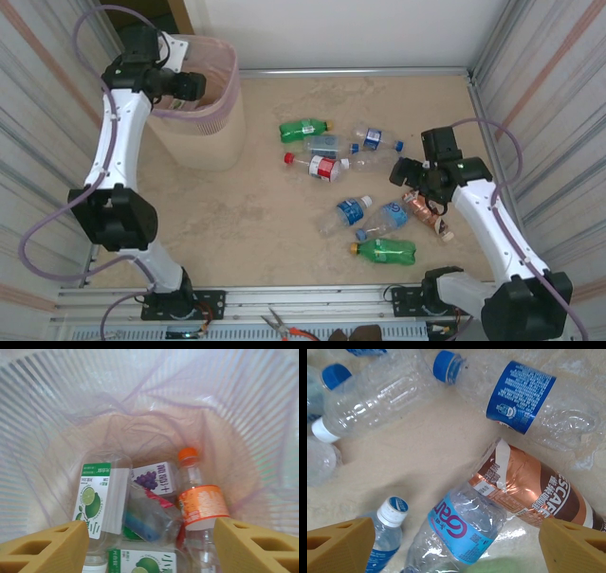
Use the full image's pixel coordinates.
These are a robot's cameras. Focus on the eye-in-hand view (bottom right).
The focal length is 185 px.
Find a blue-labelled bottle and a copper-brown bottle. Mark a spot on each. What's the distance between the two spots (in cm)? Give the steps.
Blue-labelled bottle: pixel (519, 396), depth ≈ 15.1 cm
Copper-brown bottle: pixel (531, 484), depth ≈ 15.0 cm
Offset in the image plane ≈ 7.4 cm
Depth offset = 15.1 − 15.0 = 0.1 cm
Distance = √(offset in the image plane² + depth offset²) = √(7.4² + 0.1²) = 7.4 cm
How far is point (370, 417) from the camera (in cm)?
19.7
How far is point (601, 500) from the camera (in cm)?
19.3
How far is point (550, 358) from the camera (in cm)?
19.4
